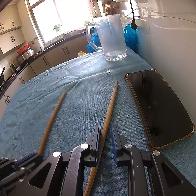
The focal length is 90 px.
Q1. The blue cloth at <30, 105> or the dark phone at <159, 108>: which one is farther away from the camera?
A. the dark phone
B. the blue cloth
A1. B.

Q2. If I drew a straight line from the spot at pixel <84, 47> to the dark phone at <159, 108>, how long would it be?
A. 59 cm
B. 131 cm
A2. B.

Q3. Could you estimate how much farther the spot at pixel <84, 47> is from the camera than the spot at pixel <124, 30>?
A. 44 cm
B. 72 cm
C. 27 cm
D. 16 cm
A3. B.

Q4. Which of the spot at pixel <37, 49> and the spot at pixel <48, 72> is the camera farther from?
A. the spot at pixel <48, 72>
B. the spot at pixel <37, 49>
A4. B.

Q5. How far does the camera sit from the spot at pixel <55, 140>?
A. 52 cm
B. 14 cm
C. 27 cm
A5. B.

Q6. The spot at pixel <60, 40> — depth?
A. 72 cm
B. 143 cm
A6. B.

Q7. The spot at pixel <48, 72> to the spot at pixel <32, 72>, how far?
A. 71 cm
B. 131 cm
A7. B.

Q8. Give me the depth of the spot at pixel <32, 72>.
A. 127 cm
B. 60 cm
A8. A.

